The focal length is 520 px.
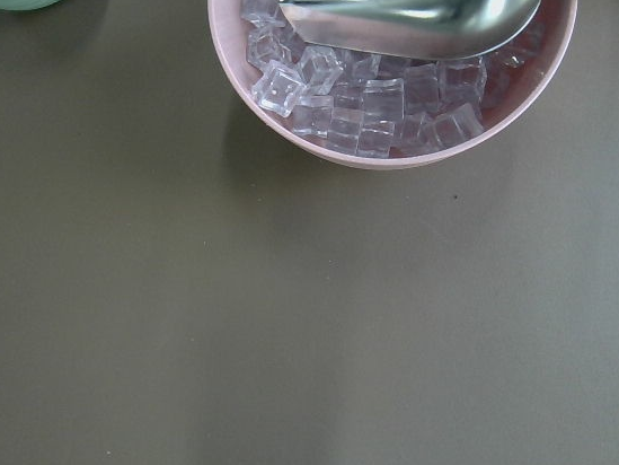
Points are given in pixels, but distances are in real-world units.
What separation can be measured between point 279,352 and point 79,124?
22.6 centimetres

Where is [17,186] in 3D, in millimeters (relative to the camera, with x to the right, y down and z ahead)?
(-219, -34, 392)

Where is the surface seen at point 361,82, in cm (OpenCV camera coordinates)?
(3.2, -9.2, 32.2)

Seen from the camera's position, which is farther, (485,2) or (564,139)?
(564,139)

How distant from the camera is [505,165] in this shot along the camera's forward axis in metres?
0.360

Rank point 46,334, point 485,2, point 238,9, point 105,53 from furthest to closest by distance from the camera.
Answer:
point 105,53
point 46,334
point 238,9
point 485,2

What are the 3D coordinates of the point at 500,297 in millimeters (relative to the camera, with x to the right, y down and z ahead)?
(128, 43, 348)

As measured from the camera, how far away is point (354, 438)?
1.129ft

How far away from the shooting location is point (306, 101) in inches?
12.63

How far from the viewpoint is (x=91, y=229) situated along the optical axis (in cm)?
38.2

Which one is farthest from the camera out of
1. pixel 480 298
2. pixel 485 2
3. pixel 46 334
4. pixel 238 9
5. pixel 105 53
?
pixel 105 53

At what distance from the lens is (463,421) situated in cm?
33.9

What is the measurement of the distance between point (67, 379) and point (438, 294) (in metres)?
0.266

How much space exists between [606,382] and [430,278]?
12.9 cm

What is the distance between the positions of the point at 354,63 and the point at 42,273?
266 millimetres

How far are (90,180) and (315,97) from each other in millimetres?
183

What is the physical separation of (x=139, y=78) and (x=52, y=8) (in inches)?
3.75

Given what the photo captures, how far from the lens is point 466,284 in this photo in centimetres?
35.1

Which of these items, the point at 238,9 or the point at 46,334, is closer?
the point at 238,9

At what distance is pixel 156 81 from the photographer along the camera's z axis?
393mm

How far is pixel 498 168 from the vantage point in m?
0.360

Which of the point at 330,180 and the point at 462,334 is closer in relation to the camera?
the point at 462,334

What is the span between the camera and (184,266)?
0.371 m
